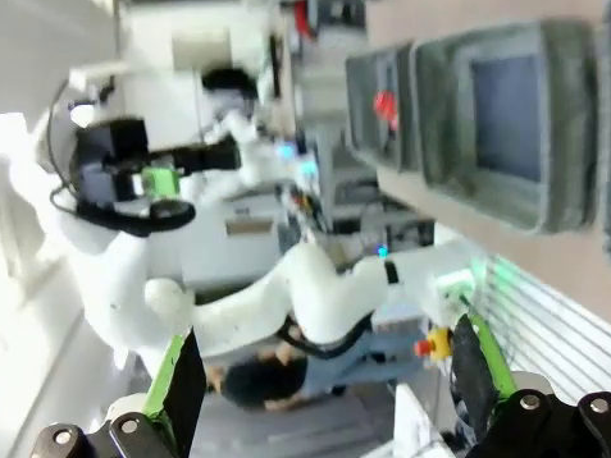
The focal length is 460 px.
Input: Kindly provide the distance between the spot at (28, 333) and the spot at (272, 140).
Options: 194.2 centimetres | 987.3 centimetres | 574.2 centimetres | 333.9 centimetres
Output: 194.2 centimetres
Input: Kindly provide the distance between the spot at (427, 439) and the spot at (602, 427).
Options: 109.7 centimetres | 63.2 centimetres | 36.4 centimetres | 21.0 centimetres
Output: 109.7 centimetres
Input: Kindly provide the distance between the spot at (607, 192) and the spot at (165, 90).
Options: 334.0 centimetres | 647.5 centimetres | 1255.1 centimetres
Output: 647.5 centimetres
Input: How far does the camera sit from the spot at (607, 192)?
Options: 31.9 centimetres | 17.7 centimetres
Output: 31.9 centimetres
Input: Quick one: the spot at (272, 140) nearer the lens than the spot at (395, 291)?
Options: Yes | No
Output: No
